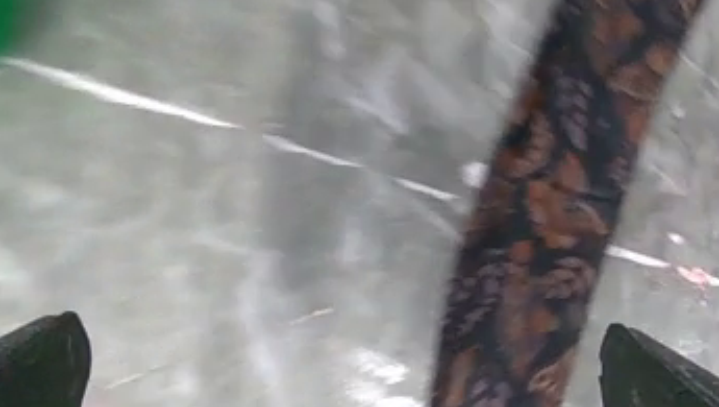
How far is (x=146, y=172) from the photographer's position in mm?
284

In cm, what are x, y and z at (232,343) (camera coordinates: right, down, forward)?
(-4.0, 4.4, 28.2)

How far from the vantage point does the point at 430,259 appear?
27.1 centimetres

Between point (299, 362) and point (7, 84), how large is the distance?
5.04 inches

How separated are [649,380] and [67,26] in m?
0.224

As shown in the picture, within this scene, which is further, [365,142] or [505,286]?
[365,142]

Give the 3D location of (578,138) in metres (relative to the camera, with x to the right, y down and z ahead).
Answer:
(0.061, -0.018, 0.250)

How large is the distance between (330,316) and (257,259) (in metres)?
0.029

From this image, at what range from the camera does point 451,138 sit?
10.58 inches

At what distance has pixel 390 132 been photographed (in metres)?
0.271

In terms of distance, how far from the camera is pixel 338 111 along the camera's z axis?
0.273m

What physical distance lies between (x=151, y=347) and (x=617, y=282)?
0.146m

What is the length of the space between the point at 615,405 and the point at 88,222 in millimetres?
196

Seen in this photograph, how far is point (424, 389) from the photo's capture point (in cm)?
27.3

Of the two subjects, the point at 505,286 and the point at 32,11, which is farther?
the point at 32,11

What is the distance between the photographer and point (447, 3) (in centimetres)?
26.7

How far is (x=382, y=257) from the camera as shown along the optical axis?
274 mm

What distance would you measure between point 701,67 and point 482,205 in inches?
2.90

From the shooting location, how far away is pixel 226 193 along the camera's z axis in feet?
0.919

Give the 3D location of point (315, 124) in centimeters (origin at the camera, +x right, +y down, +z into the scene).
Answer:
(-1.3, -2.4, 27.5)
